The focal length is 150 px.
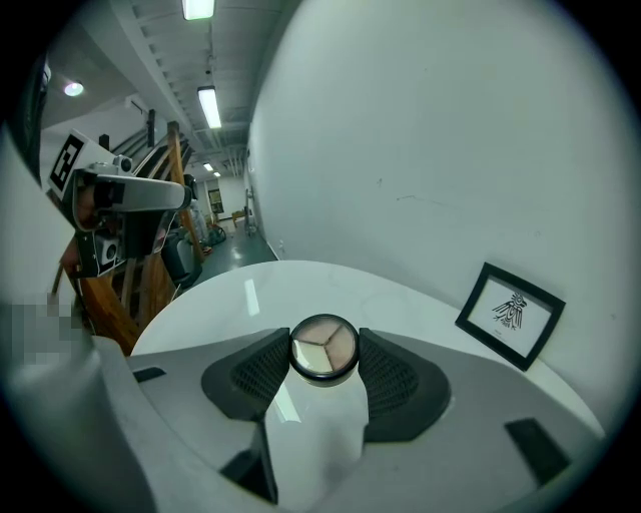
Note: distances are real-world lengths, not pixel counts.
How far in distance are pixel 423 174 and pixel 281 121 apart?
101.2cm

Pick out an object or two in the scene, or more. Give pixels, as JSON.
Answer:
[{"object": "round compact", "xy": [324, 347]}]

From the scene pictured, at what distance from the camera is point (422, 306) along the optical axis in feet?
0.805

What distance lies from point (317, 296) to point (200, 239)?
3095 millimetres

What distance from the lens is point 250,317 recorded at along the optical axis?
0.837ft

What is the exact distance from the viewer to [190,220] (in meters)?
1.883

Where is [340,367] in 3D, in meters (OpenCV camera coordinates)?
(0.013, 0.067, 0.079)

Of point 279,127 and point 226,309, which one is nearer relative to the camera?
point 226,309

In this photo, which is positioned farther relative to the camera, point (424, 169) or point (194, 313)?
point (194, 313)

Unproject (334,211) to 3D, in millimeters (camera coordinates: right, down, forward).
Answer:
(55, -164, 543)

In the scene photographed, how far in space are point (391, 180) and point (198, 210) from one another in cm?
323.2

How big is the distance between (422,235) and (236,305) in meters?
0.407

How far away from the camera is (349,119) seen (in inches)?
13.59

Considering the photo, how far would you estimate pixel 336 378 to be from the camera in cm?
7.7

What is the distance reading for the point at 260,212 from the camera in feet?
7.615

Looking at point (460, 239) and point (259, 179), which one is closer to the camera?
point (460, 239)

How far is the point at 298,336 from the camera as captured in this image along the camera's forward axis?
0.094 meters

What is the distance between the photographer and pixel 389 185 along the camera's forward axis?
31.3 centimetres
